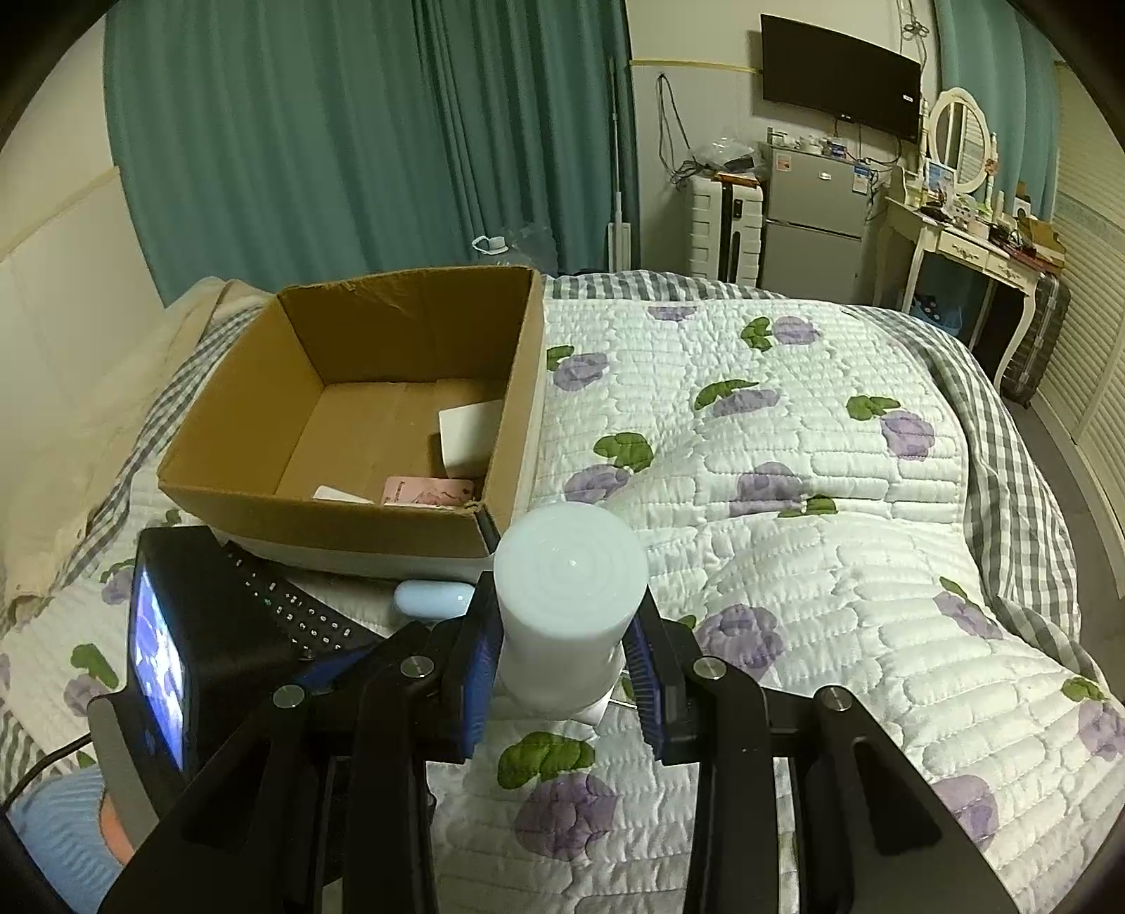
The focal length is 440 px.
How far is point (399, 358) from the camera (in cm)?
33.6
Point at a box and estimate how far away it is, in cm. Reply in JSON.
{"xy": [366, 422], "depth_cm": 33.4}
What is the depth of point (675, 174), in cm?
155.0
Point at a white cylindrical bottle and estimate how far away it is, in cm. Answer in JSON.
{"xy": [570, 598], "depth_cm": 8.5}
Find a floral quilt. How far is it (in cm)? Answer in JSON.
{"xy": [809, 528], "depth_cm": 19.8}
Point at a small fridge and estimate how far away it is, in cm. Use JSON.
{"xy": [816, 219], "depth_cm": 119.6}
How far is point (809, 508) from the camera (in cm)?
22.0
